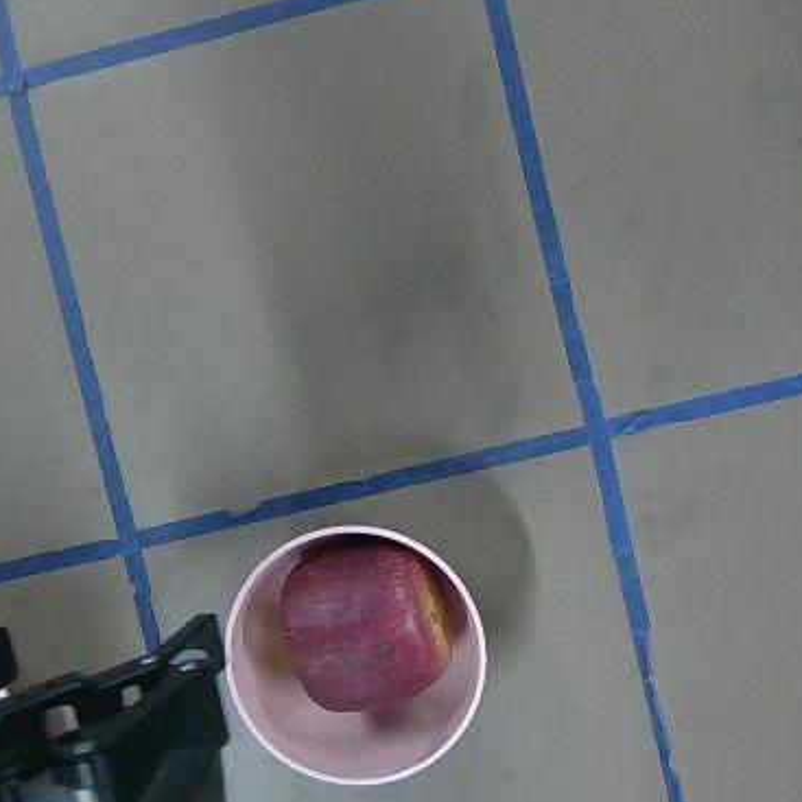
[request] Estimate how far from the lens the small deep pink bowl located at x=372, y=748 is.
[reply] 0.478 m
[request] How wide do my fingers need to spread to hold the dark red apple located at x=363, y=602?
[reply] 0.071 m
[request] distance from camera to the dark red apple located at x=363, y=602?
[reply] 0.438 m
